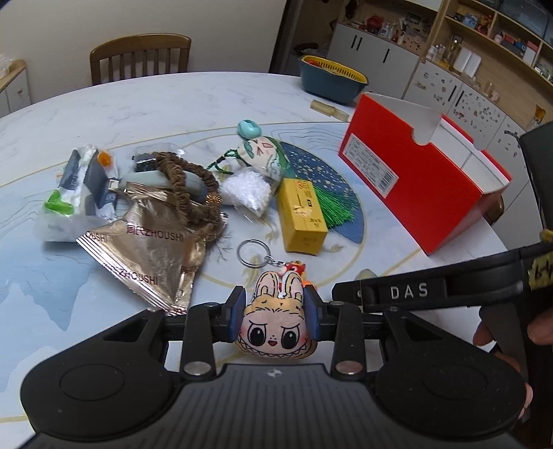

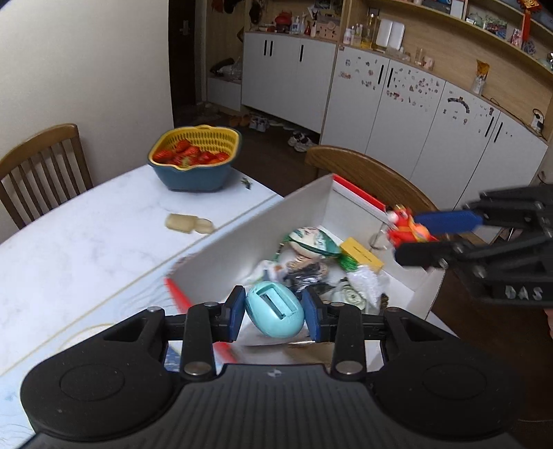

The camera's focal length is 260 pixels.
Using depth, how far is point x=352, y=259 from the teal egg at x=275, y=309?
about 256 millimeters

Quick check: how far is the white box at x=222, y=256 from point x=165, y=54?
about 1201 millimeters

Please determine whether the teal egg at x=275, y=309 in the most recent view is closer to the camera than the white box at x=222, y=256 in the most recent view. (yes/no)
yes

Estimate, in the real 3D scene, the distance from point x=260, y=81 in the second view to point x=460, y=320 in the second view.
about 2495 millimeters

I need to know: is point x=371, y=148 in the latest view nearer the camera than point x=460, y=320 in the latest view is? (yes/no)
no

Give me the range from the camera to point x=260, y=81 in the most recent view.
about 2177 millimeters

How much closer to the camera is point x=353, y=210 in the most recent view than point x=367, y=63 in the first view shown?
1539 millimeters

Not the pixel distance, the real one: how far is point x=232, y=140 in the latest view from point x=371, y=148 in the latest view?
about 1603 millimeters

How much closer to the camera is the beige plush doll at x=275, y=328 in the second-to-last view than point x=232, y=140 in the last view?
404 millimeters

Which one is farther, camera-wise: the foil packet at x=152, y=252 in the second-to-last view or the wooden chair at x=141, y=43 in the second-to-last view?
the wooden chair

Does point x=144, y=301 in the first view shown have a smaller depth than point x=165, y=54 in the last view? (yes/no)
yes

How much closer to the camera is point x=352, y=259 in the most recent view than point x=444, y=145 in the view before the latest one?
84 millimeters

